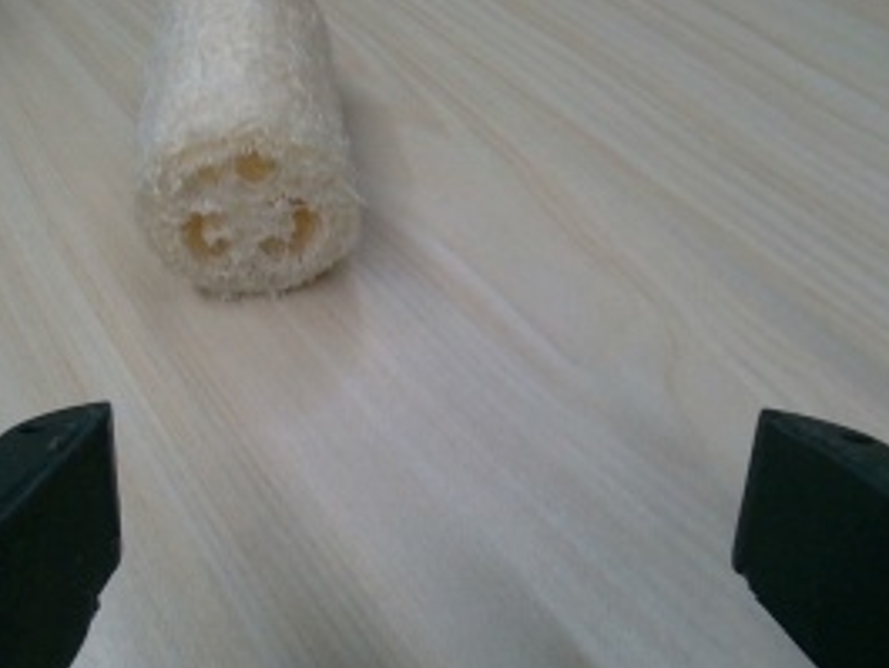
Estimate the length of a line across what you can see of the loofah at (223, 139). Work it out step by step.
Physical size ≈ 4.3 cm
Edge pixels: (142, 139), (347, 139)
Size in pixels = 347 − 142 = 205 px
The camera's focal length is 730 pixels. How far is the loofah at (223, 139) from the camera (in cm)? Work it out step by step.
Depth = focal length × physical size ÷ size in pixels = 730 × 4.3 ÷ 205 = 15.3 cm
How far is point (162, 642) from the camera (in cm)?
13.5
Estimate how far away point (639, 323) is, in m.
0.17
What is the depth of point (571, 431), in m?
0.15
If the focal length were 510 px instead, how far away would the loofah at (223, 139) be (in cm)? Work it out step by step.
Depth = focal length × physical size ÷ size in pixels = 510 × 4.3 ÷ 205 = 10.7 cm
